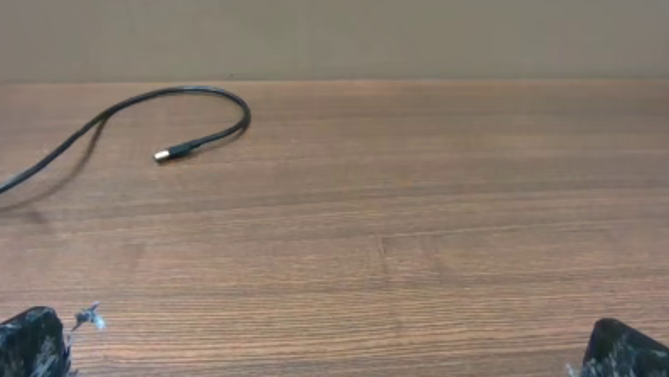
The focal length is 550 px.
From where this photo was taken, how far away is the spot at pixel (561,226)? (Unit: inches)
Roughly 16.0 in.
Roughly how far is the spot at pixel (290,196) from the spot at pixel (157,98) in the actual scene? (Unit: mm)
The distance is about 225 mm.
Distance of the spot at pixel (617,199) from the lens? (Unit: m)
The camera is 0.437 m from the spot at pixel (617,199).
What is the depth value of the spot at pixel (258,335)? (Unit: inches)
Approximately 12.4 in.
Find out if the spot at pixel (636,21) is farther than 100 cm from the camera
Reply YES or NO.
NO
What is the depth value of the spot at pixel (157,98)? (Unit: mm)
Roughly 564 mm.
